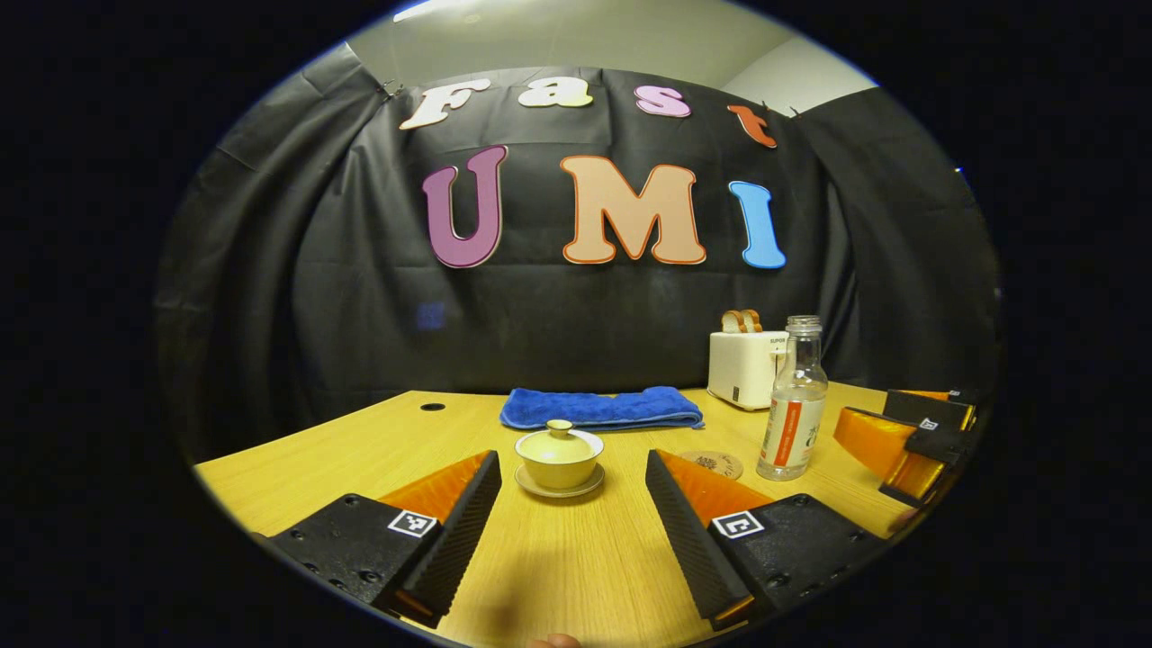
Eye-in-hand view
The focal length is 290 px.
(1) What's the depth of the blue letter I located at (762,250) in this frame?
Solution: 61 cm
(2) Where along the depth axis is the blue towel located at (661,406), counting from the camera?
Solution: 43 cm
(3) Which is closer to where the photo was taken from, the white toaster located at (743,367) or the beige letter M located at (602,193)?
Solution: the white toaster
